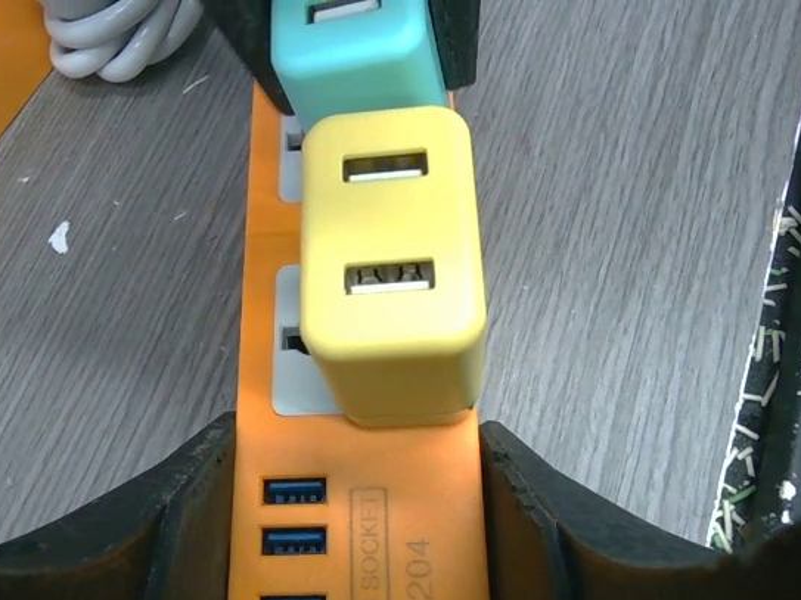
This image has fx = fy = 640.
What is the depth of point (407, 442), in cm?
12.1
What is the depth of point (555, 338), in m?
0.161
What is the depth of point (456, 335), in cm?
8.5
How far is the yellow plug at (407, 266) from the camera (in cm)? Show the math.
Actual size: about 2.5 cm
Edges: (301, 266), (481, 266)
Size in pixels = 481 - 301 = 180 px
Depth = focal length * actual size / size in pixels = 640 * 2.5 / 180 = 8.9 cm
